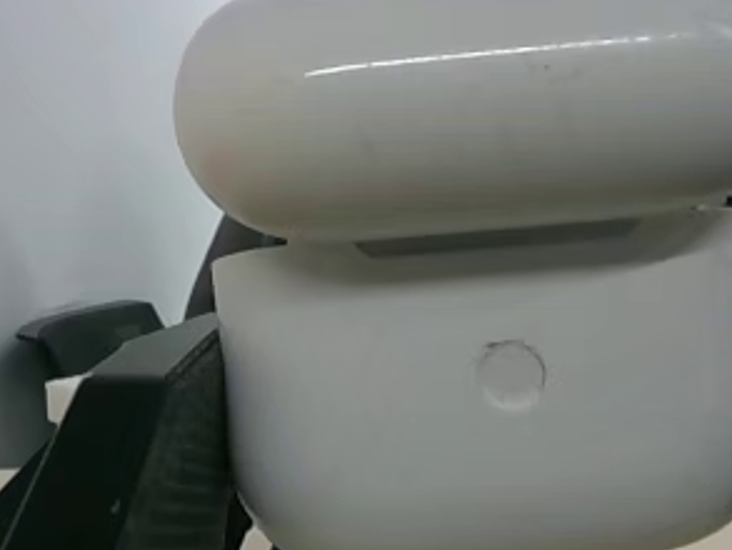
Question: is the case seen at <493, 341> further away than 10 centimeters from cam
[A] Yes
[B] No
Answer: B

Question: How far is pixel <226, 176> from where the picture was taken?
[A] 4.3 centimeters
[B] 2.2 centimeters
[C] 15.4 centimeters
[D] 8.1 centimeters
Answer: D

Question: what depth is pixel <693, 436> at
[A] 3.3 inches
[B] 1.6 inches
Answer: A

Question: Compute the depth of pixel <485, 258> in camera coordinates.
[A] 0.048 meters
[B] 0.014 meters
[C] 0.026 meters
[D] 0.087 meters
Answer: D

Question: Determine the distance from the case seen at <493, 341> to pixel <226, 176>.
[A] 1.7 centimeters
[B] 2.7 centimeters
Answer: B

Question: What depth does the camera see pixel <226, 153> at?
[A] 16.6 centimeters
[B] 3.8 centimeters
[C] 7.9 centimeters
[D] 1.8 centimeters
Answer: C

